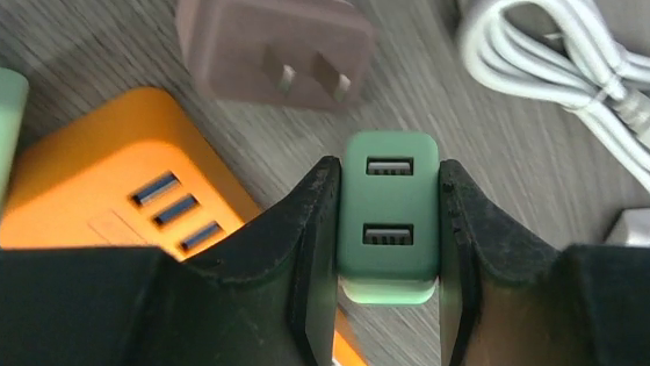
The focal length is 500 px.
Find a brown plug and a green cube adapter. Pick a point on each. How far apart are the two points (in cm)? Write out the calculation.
Brown plug: pixel (275, 40), depth ≈ 11.3 cm
Green cube adapter: pixel (388, 199), depth ≈ 12.4 cm
Gap in the image plane ≈ 4.5 cm
Depth gap = 12.4 - 11.3 = 1.1 cm
Total distance = √(gap in the image plane² + depth gap²) = √(4.5² + 1.1²) = 4.6 cm
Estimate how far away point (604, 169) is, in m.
0.28
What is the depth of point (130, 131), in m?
0.13
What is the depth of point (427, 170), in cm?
12.7
